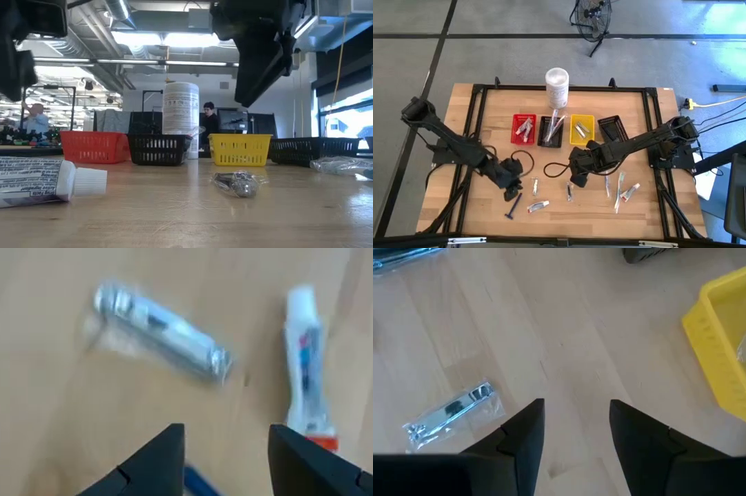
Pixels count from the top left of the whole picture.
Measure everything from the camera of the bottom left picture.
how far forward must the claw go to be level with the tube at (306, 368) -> Close to 0.101 meters.
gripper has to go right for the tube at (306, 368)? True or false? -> true
